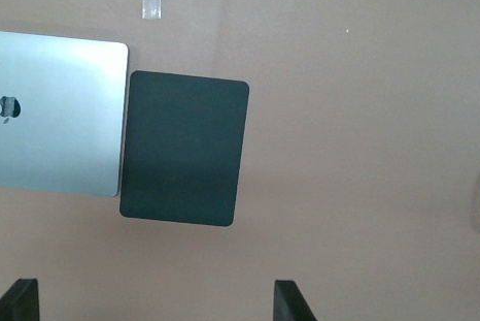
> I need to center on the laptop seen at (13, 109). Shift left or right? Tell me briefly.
Left, that's it.
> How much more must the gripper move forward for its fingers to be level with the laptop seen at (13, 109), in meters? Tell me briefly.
0.379 metres in the pointing direction.
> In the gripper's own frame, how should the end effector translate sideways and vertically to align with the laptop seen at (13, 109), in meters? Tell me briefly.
Move 0.217 metres to the left and 0.068 metres up.
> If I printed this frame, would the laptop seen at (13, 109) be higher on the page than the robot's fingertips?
Yes.
